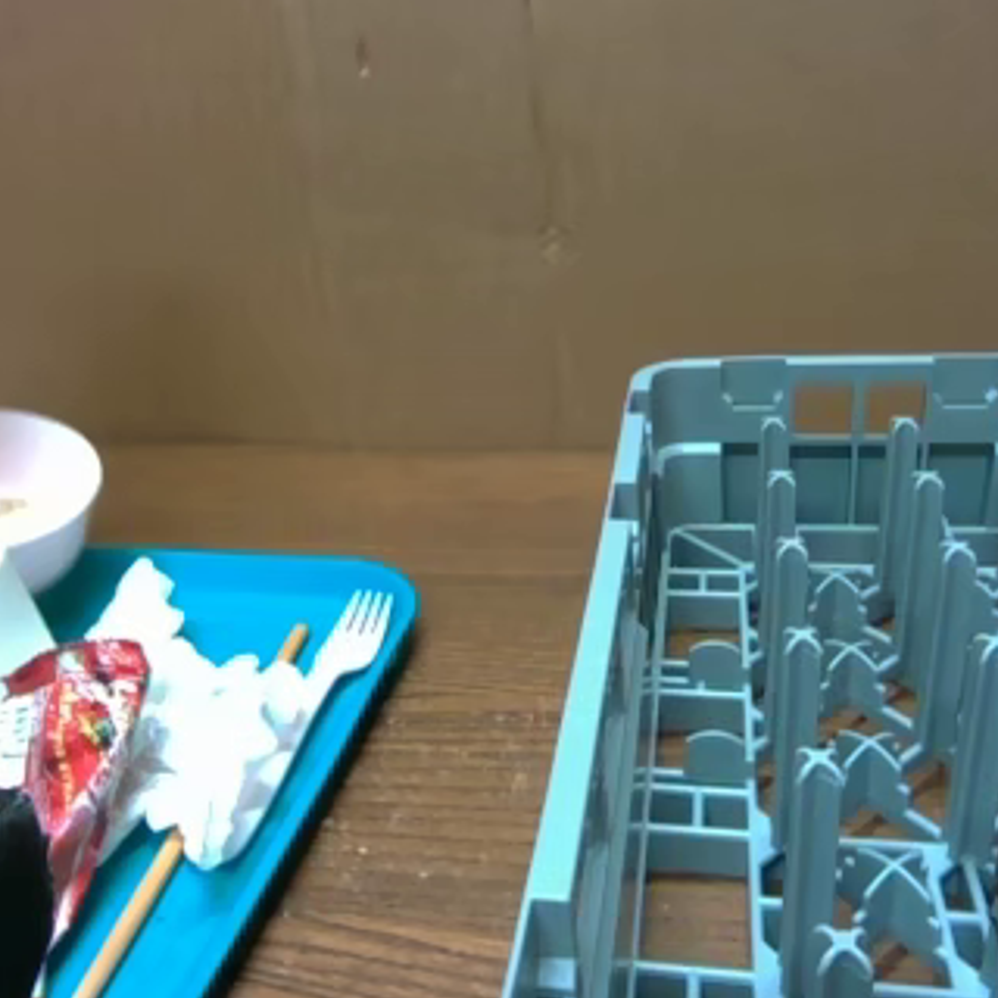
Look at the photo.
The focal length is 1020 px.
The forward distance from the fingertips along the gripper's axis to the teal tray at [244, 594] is thirty-six centimetres.
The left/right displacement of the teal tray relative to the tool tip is fourteen centimetres left.
